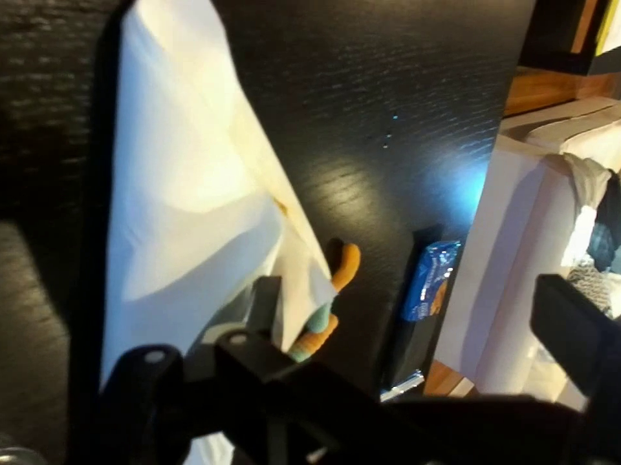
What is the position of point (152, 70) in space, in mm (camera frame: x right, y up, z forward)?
(-44, 45, 134)

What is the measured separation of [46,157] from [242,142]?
6.5 centimetres

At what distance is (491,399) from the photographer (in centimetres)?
9.6

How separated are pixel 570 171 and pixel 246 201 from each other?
5.631ft

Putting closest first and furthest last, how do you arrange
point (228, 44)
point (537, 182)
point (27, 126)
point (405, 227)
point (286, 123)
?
point (27, 126)
point (228, 44)
point (286, 123)
point (405, 227)
point (537, 182)

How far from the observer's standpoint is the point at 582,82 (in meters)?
3.284

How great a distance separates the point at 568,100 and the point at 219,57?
11.798 feet

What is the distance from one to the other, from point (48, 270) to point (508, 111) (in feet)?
8.485

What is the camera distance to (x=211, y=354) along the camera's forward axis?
0.117 metres

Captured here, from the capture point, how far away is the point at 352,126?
228 mm

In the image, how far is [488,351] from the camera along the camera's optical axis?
199.2 centimetres

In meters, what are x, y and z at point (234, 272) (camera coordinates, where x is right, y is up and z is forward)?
(-0.028, -0.015, 0.174)

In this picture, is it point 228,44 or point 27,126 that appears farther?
point 228,44

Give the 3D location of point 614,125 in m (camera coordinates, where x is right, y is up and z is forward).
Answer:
(1.535, 0.541, 2.366)

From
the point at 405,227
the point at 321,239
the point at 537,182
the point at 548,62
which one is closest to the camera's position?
the point at 321,239

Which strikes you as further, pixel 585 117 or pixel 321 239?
pixel 585 117

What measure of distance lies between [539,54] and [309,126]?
2.163 m

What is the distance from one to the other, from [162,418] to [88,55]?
0.095 meters

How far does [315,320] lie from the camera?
25.3 cm

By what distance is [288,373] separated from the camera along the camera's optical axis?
0.095 m

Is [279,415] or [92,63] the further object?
[92,63]

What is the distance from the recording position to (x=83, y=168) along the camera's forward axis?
138mm

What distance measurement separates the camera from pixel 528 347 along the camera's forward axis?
1.906m
